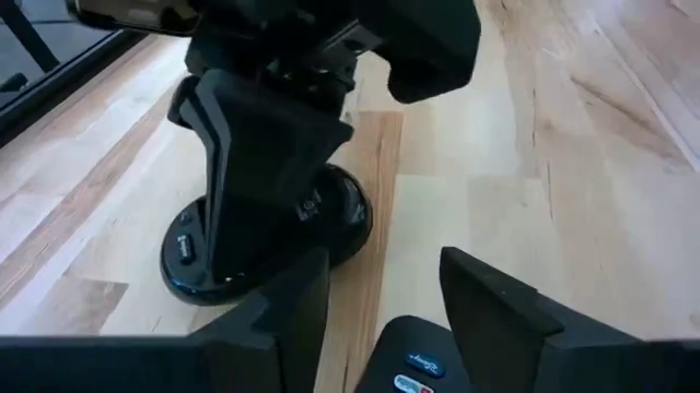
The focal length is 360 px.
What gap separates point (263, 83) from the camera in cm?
14.3

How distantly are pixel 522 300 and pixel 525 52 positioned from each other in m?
0.348

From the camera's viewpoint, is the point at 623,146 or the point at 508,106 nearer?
the point at 623,146

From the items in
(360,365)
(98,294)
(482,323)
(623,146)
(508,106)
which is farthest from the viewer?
(508,106)

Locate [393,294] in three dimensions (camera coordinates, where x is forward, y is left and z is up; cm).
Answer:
(17.8, -2.0, -4.7)

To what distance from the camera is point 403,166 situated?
24.5cm

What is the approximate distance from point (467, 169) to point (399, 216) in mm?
63

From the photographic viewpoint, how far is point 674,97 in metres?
0.274

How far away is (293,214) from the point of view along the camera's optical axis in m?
0.182

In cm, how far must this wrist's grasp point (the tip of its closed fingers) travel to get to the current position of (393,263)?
8.4

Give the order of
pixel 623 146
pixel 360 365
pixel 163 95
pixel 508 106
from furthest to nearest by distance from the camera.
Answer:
pixel 163 95 → pixel 508 106 → pixel 623 146 → pixel 360 365

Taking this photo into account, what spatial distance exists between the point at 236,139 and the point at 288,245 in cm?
6.3

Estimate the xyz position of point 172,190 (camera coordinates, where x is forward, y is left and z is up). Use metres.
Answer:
(0.244, 0.125, 0.007)

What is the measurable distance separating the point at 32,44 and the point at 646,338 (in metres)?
2.116

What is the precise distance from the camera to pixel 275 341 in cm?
5.8

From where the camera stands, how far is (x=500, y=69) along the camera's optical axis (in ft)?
1.074

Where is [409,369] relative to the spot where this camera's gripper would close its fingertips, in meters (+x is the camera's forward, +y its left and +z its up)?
(0.036, -0.013, -0.051)

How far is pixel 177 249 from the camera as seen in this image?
18.2 cm

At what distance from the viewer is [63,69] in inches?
13.75

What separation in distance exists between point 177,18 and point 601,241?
234 millimetres

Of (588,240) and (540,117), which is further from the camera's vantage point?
(540,117)

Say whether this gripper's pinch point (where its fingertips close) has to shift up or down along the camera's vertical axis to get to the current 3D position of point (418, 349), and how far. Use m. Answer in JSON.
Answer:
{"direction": "down", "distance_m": 0.045}

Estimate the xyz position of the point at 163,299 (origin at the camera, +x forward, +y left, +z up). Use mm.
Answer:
(184, 99, -52)

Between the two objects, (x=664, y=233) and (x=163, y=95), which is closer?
(x=664, y=233)

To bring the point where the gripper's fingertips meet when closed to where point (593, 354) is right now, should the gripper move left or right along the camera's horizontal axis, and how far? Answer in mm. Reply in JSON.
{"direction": "right", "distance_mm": 22}

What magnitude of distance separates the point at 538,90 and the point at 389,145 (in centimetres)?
14.4

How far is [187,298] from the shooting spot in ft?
0.569
